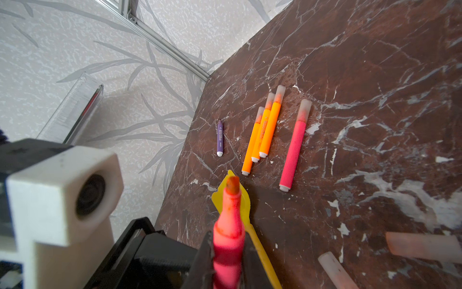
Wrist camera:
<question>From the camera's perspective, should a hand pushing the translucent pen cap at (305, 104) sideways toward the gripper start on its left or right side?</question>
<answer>right</answer>
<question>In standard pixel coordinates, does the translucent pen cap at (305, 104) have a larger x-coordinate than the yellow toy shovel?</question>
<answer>yes</answer>
